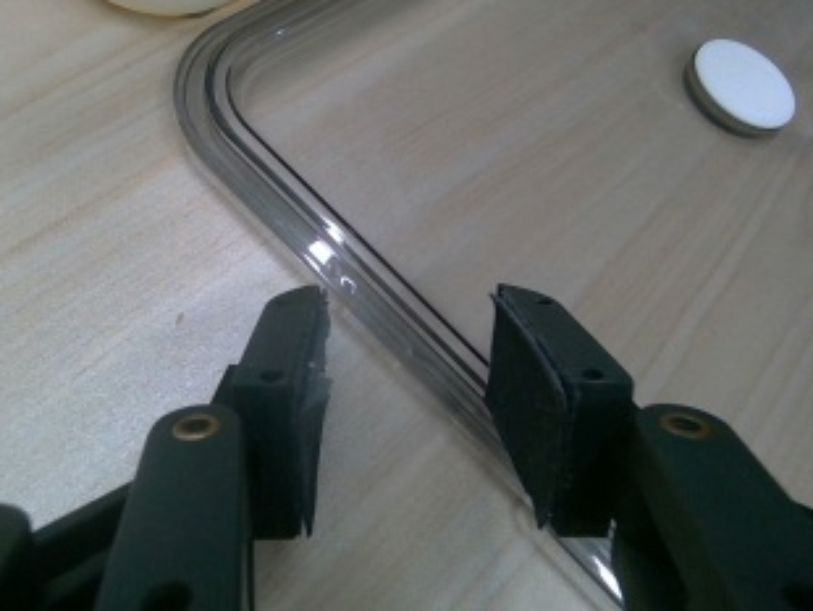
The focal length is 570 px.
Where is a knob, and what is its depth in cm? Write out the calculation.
Location: (740, 87)
Endpoints: (693, 58), (787, 120)
Apparent size = √((787 - 693)² + (120 - 58)²) = 113 px
Actual size ≈ 3.5 cm
Depth = focal length × actual size / apparent size = 570 × 3.5 / 113 = 17.7 cm
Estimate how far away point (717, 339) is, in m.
0.14
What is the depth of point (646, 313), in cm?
14.1
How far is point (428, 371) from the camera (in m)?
0.12
